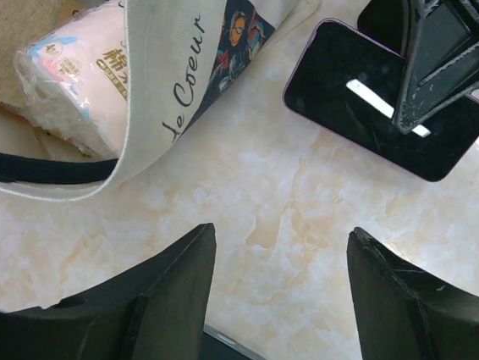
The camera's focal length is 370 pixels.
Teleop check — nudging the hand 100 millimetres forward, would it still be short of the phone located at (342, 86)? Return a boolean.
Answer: True
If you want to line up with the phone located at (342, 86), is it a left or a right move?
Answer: Hmm, right.
